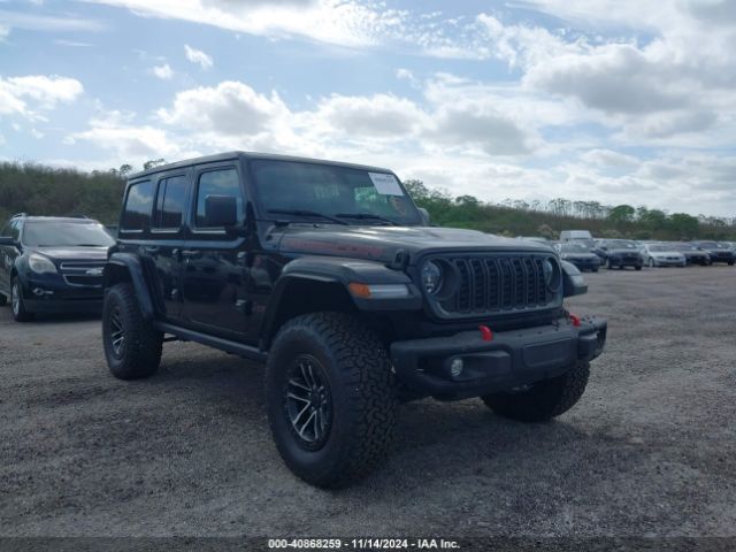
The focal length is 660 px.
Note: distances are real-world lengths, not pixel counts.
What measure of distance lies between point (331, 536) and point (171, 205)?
347 cm

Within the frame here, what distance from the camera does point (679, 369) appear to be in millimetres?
6777

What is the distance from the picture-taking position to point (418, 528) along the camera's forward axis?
3.14m

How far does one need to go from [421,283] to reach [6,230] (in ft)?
33.8

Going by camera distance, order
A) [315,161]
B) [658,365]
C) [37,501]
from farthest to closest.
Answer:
[658,365] > [315,161] > [37,501]

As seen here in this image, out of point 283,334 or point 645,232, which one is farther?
point 645,232

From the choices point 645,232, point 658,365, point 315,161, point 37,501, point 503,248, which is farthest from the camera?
point 645,232

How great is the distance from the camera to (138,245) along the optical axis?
19.7 ft

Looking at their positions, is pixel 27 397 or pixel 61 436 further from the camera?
pixel 27 397

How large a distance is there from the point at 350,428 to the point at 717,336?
24.6 ft

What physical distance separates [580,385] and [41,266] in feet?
26.2

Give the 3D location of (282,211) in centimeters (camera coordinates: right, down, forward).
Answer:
(-61, -46, 465)

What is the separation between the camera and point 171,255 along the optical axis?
17.7 feet

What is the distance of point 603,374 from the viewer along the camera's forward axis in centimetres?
651

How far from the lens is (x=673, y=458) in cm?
416

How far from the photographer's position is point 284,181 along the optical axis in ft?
15.9

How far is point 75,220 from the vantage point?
11141 millimetres

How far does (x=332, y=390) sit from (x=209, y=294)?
1834 mm

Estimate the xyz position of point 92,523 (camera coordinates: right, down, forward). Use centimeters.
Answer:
(-134, 120, 318)

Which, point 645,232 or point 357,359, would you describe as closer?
point 357,359

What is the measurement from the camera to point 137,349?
581 centimetres

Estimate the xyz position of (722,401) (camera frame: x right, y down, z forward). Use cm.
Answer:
(298, 106, 551)

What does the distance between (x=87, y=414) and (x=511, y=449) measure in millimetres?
3113
